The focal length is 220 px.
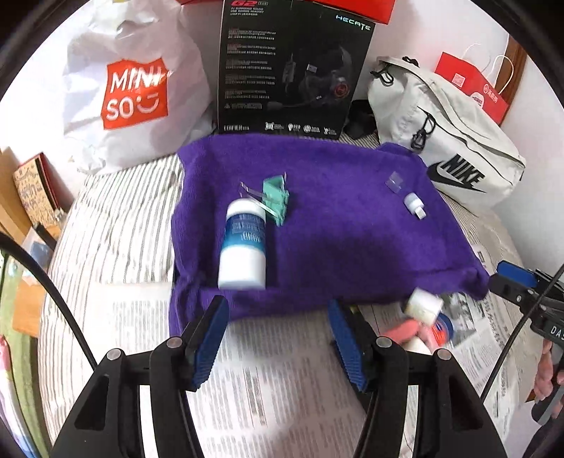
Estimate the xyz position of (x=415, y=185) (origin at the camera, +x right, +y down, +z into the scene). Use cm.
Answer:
(21.3, -7.3, 29.4)

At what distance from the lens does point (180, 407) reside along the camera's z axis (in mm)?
41

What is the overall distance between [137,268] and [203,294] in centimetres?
9.6

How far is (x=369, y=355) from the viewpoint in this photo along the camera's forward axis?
64 mm

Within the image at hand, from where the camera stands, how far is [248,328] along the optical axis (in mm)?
159

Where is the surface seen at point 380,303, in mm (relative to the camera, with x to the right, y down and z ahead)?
(95, 70, 183)

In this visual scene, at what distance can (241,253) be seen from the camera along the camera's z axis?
0.512 feet

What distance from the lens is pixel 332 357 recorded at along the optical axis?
0.152 meters

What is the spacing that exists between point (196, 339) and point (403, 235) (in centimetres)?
25.2

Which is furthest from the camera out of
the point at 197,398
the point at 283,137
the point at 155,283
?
the point at 283,137

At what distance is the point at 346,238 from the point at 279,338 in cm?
12.3

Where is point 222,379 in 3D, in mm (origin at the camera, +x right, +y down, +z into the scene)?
(-45, 112, 130)

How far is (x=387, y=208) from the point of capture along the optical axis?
0.264 m

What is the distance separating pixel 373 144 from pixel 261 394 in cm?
44.3

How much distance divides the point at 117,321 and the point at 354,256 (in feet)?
0.770

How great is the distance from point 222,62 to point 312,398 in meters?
0.382

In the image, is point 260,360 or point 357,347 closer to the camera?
point 357,347

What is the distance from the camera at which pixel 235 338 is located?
15.3 cm

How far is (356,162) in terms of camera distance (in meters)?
0.292

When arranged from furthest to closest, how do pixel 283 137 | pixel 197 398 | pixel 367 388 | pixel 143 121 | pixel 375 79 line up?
pixel 375 79
pixel 283 137
pixel 143 121
pixel 197 398
pixel 367 388

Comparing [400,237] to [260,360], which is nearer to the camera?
[260,360]

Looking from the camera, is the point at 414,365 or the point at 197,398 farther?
the point at 197,398

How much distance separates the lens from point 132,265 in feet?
0.574
